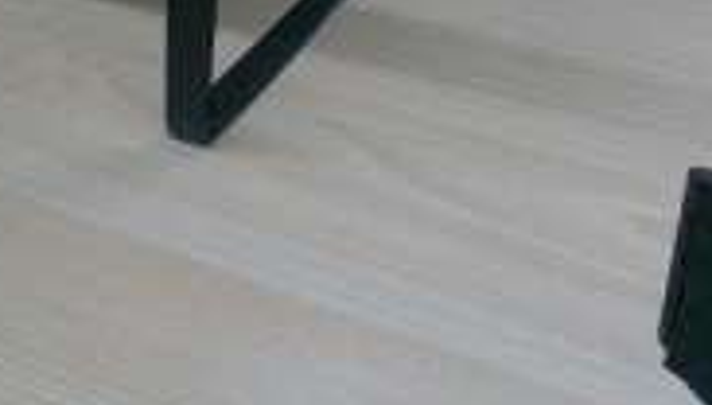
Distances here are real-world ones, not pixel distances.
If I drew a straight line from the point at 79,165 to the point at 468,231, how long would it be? roughly 0.076 m
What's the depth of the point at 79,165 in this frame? I'd say 0.162 m.
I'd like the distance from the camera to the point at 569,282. Maybe 0.157 m.
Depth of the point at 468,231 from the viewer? It's 0.164 m away.
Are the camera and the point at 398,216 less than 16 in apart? Yes.
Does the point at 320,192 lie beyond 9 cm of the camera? Yes.
